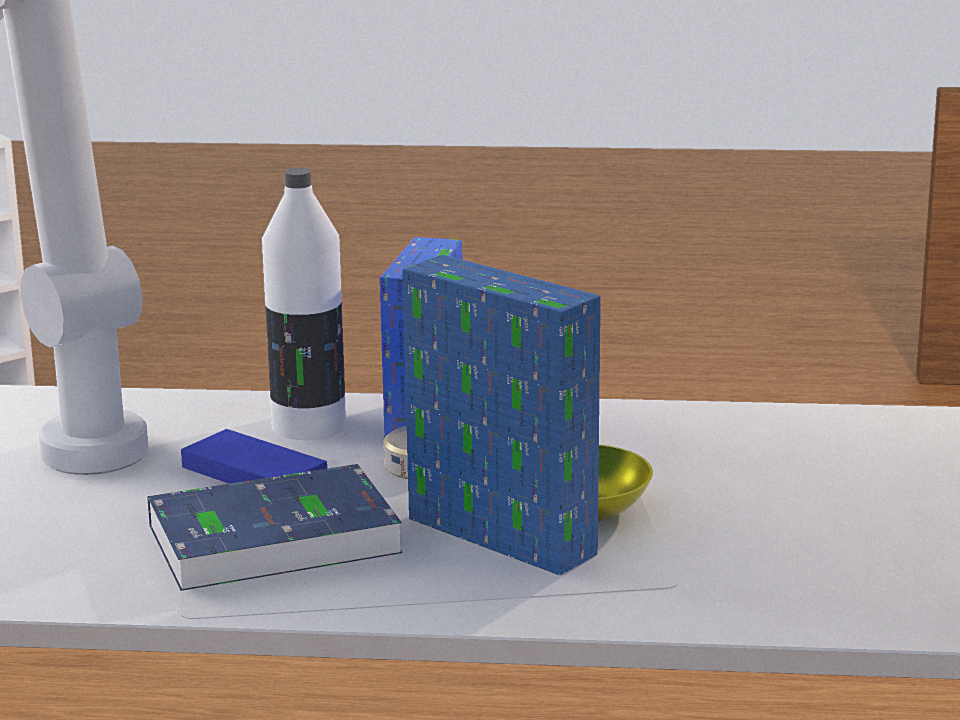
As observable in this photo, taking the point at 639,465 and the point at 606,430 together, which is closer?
the point at 639,465

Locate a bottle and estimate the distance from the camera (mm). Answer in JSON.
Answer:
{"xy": [304, 315], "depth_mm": 2259}

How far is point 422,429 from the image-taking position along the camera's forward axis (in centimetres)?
205.7

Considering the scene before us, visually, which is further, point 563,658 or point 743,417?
point 743,417

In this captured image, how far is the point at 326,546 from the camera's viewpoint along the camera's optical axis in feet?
6.577

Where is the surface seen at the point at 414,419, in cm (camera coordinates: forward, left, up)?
(206.0, 6.8, -6.2)

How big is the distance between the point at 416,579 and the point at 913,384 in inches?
112.24

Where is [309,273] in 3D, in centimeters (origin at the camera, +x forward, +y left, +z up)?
(224.3, 19.2, 9.7)

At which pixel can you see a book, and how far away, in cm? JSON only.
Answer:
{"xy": [272, 526], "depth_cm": 201.8}

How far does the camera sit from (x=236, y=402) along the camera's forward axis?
7.958ft

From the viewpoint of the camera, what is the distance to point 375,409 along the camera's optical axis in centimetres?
240.0

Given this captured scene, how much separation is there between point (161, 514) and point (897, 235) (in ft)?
13.053

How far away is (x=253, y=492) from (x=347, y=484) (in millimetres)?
99

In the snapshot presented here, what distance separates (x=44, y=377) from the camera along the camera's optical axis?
472.1 centimetres

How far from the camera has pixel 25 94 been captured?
2.125m

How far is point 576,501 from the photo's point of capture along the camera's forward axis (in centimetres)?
197.5

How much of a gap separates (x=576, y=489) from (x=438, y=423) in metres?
0.166

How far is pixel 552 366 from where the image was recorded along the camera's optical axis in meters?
1.911

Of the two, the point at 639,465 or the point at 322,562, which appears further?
the point at 639,465
